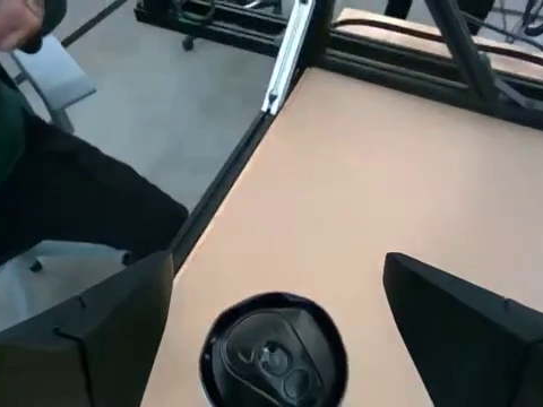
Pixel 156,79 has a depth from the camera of 148.9 centimetres.
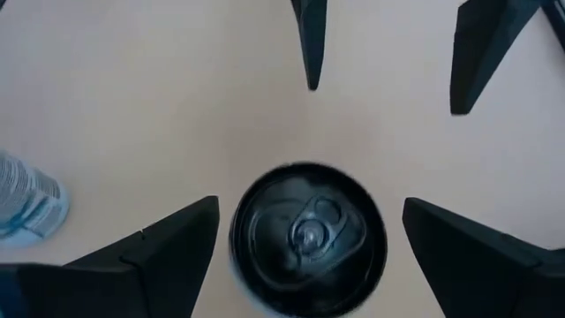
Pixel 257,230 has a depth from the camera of 9.9 centimetres.
